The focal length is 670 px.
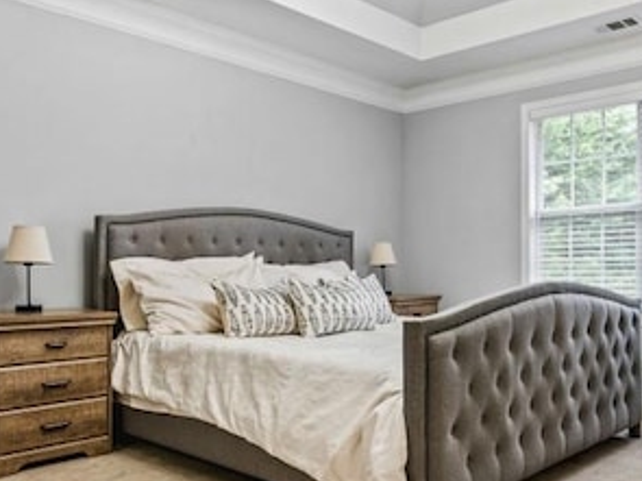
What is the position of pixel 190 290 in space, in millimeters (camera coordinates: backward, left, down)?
(-3569, 703, 271)

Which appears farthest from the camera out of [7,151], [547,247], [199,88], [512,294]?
[547,247]

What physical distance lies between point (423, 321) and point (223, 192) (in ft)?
8.47

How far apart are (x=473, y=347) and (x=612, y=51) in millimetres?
3269

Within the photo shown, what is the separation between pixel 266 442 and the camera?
257cm

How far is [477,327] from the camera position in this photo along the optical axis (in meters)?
2.37

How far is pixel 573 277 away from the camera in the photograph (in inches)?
197

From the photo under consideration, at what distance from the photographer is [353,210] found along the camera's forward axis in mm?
5457

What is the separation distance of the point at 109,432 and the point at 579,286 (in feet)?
7.82

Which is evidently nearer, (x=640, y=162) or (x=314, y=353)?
(x=314, y=353)

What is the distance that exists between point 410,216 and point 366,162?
2.11ft

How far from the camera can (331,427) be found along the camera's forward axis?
2.36 m

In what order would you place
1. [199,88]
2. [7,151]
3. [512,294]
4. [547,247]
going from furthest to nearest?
[547,247], [199,88], [7,151], [512,294]

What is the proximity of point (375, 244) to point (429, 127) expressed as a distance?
1168mm

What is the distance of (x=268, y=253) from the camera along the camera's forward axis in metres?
4.58

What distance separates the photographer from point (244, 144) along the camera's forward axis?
15.2ft

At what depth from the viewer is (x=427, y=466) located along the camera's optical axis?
84.7 inches

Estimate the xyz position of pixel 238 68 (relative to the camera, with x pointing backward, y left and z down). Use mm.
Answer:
(-4588, 569, -1164)

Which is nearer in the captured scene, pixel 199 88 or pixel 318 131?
pixel 199 88

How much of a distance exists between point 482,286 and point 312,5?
2.51 meters

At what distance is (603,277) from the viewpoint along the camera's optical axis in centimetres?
486

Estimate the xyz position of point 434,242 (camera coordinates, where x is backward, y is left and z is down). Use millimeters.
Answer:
(-5670, -933, 24)

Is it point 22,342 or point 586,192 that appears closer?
point 22,342
